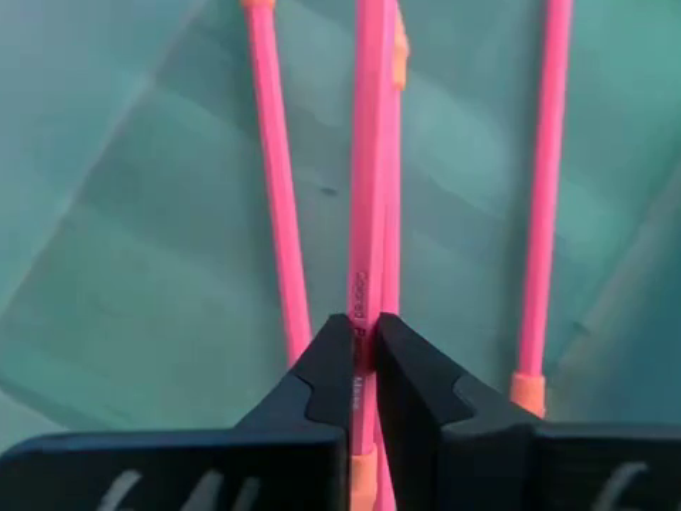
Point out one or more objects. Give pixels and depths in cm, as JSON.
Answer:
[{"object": "pink pencil", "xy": [366, 213], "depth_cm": 10.4}]

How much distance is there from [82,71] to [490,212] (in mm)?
138

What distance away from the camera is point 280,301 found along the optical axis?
15.0 cm

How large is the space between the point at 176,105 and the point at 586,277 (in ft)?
0.49

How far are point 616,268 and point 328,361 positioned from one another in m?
0.13

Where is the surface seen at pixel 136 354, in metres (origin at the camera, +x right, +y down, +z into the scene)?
(-0.065, 0.031, 0.143)

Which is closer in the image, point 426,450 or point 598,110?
point 426,450

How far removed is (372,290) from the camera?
0.334 feet

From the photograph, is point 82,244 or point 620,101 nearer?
point 82,244

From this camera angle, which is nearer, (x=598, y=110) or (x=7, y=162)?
(x=7, y=162)

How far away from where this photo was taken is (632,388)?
0.554 feet

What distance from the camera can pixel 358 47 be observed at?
0.480 feet

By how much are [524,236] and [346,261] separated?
63mm

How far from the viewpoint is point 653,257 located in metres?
0.17

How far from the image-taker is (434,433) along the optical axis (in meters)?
0.06

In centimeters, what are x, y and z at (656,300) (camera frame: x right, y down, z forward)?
(11.4, 1.6, 17.0)

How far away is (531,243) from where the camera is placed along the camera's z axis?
0.16 metres

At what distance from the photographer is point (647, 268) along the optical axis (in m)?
0.17
